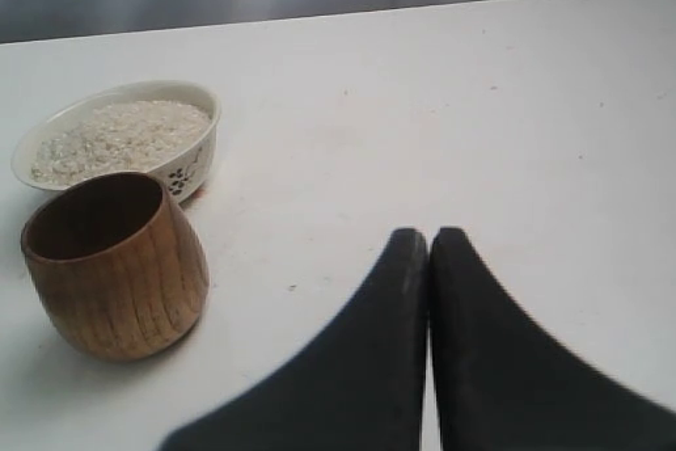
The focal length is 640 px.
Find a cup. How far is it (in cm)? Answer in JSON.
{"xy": [115, 265], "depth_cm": 29.1}
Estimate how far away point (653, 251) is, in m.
0.363
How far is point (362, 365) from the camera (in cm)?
7.5
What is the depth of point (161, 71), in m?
0.610
